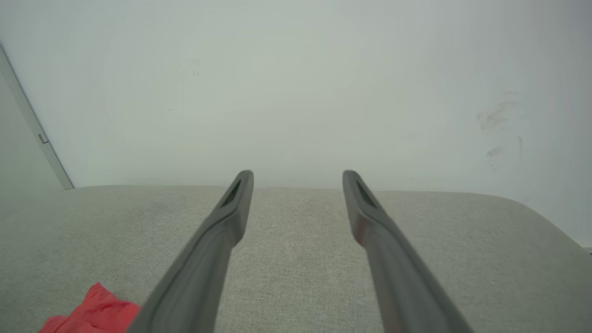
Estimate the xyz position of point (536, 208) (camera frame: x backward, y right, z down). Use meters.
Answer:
(-0.587, 0.660, 0.123)

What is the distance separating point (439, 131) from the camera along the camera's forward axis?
553mm

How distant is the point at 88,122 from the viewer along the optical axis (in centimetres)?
71.9

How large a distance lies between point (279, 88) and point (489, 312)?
547 millimetres

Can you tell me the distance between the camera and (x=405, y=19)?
0.474 m

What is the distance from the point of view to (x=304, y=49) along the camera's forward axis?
52.9 centimetres

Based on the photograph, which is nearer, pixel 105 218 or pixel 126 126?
pixel 105 218

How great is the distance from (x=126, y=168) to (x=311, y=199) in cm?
69.1

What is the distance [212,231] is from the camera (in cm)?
7.5

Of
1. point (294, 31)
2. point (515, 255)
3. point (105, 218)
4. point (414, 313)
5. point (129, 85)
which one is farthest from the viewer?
point (129, 85)

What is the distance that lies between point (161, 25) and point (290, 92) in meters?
0.367

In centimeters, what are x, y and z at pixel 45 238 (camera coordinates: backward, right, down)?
(-37.6, -43.8, 13.1)

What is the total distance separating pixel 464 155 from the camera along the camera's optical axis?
56.7 cm

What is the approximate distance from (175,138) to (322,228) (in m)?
0.552

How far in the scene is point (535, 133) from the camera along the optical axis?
0.517 meters

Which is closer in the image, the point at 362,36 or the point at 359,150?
the point at 362,36

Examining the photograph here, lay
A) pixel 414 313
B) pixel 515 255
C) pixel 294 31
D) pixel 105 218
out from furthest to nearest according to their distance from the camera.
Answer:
pixel 294 31, pixel 105 218, pixel 515 255, pixel 414 313

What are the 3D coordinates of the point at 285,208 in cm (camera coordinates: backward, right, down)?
(-41.6, -1.7, 8.1)

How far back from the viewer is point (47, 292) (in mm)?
273

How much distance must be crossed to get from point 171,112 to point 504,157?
0.895m

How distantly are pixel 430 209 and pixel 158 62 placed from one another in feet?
2.376

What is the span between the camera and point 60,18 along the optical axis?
593mm

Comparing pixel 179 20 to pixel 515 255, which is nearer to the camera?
pixel 515 255
